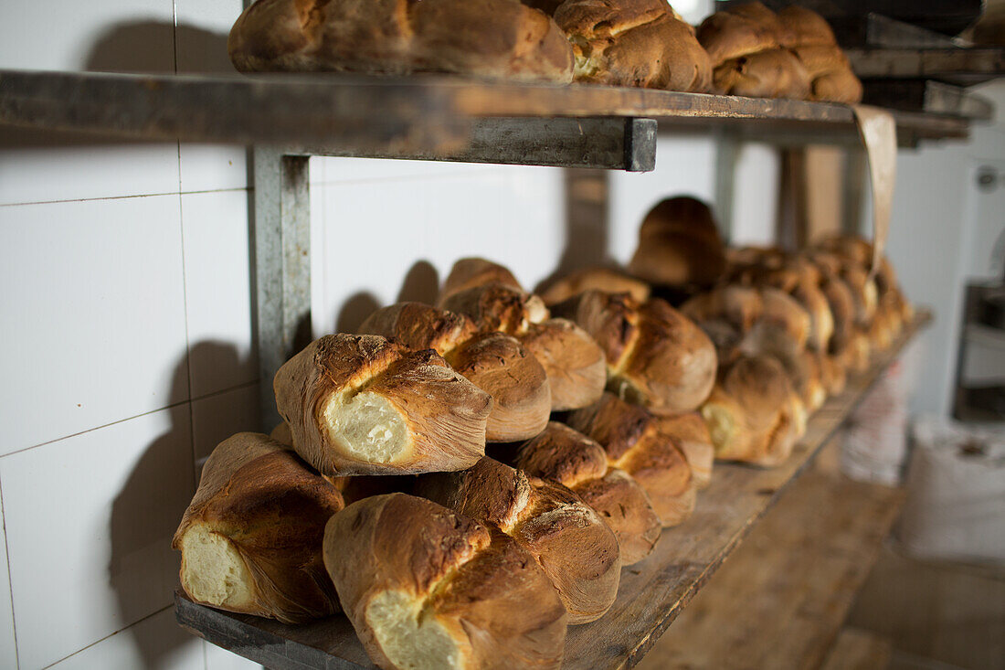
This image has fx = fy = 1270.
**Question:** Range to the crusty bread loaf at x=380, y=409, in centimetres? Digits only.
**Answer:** 118.0

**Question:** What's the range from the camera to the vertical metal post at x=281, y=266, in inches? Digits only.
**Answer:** 55.5

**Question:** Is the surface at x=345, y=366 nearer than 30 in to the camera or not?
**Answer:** no

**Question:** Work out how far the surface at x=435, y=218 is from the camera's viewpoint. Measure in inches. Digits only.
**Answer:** 66.5

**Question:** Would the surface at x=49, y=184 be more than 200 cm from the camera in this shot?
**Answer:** no

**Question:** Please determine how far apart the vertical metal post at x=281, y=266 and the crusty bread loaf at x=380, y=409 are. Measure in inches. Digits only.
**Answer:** 11.9

